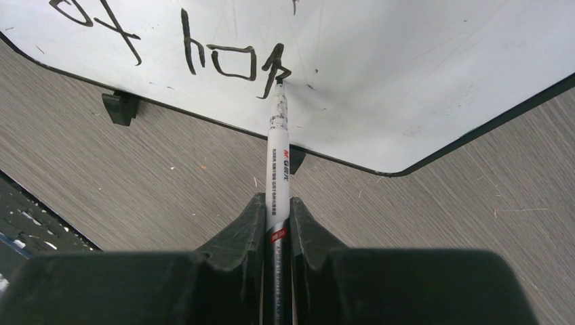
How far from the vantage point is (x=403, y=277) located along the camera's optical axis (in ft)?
0.106

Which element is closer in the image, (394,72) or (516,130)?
(394,72)

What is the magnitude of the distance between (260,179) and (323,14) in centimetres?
17.5

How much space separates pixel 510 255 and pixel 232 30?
31.8cm

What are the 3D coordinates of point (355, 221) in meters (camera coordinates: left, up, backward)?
(-0.067, -0.052, -0.276)

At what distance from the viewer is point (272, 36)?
0.128 meters

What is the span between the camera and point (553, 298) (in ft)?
0.959

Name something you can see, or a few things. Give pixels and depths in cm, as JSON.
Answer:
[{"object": "marker", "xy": [278, 156], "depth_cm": 12.8}]

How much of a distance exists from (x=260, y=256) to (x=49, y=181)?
0.286 m

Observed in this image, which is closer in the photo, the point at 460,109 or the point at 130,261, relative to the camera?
the point at 130,261

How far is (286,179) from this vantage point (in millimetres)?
125

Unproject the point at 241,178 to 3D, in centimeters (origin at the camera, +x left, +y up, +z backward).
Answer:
(3.9, -1.1, -26.7)

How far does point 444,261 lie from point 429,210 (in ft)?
0.861

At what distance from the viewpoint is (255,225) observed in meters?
0.101

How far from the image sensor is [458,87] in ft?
0.409

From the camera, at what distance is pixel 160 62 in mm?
172

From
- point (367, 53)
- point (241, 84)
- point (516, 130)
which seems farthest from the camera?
point (516, 130)

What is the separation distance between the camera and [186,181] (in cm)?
27.2
